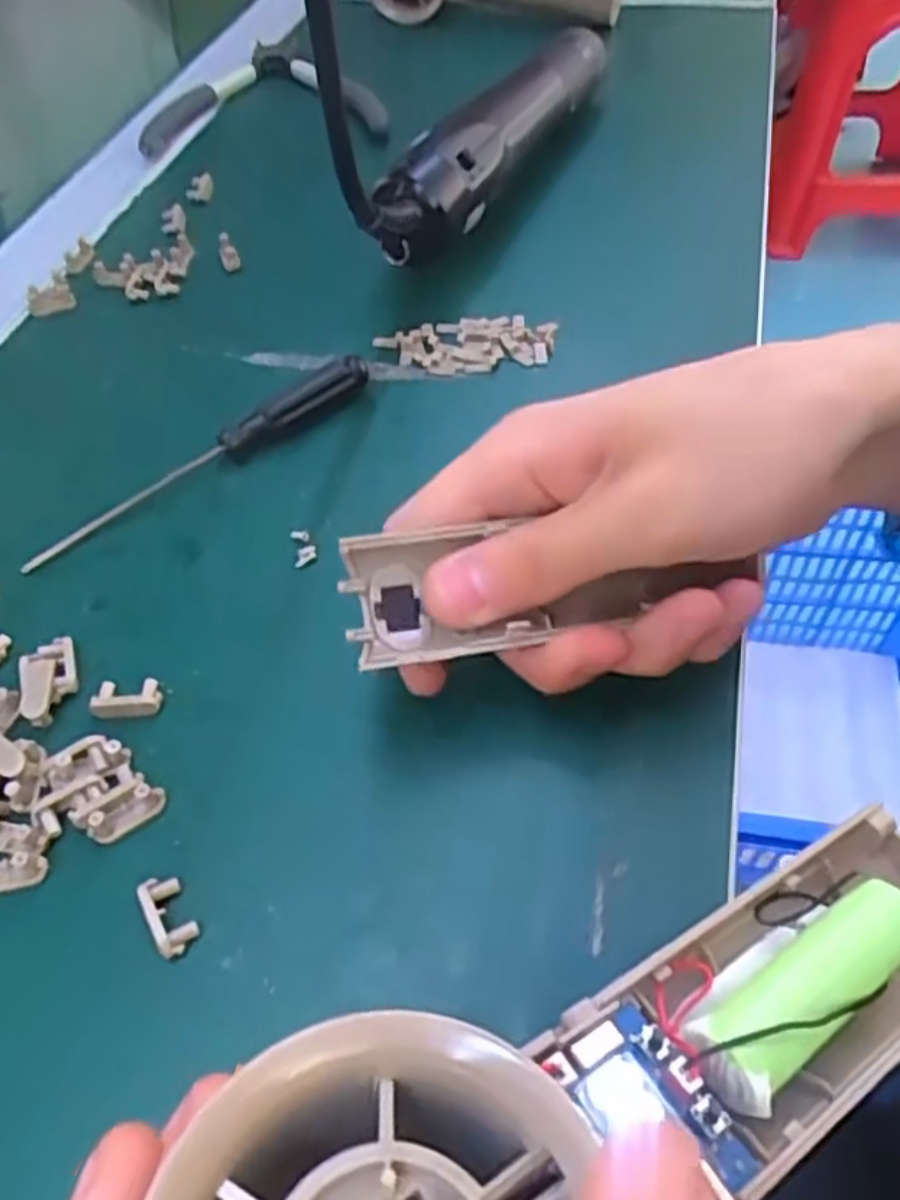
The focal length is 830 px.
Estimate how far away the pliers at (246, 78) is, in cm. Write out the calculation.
Edges: (138, 137), (388, 116)
Actual size parallel to the image plane ≈ 14.1 cm
Size in pixels = sqrt((388 - 138)^2 + (137 - 116)^2) = 251 px
Distance = focal length * actual size / size in pixels = 830 * 14.1 / 251 = 46.6 cm
